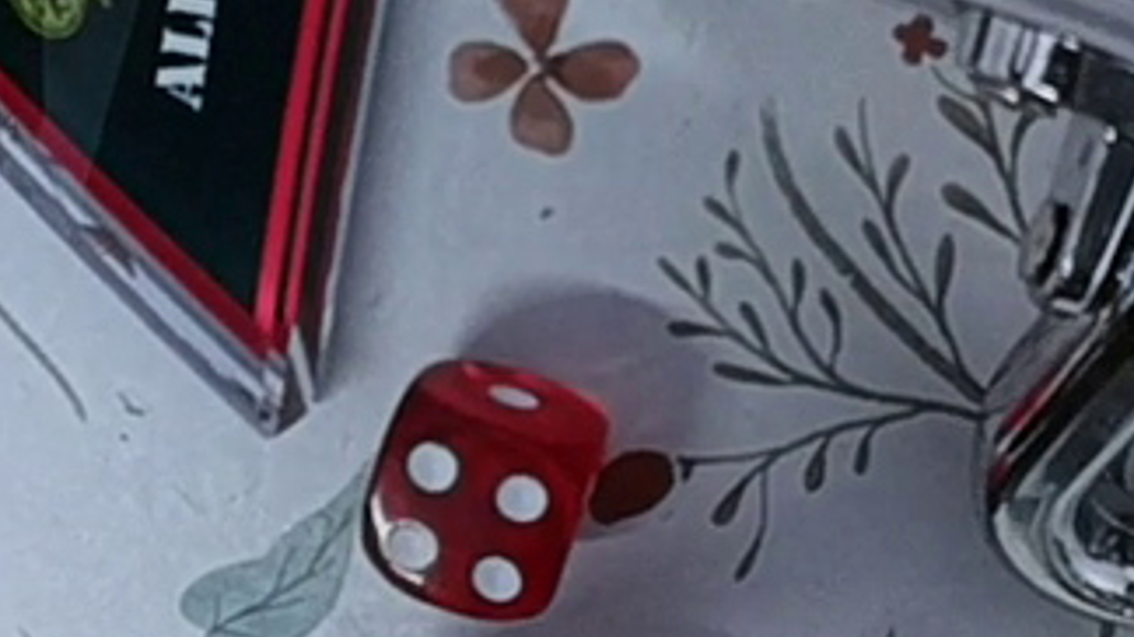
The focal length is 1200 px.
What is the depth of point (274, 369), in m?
0.097
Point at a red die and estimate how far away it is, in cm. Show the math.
Position in the image: (491, 456)
Endpoints: (380, 451), (580, 524)
Size in the image = sqrt((580 - 380)^2 + (524 - 451)^2) = 213 px
Physical size ≈ 1.6 cm
Distance = focal length * physical size / size in the image = 1200 * 1.6 / 213 = 9.0 cm
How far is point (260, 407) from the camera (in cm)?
9.6
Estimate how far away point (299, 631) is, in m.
0.105
